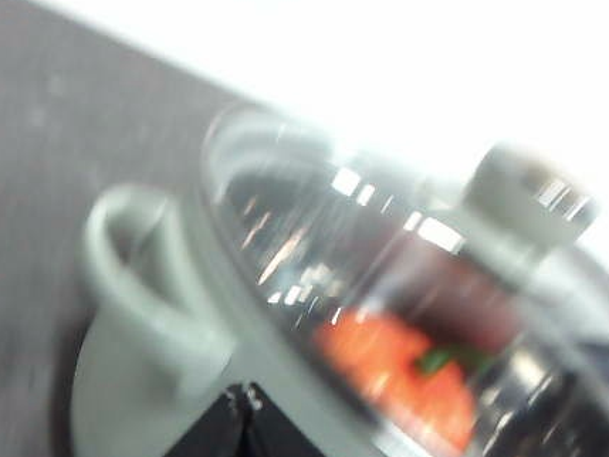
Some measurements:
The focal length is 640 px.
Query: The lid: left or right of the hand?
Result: right
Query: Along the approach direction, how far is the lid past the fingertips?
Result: 132 millimetres
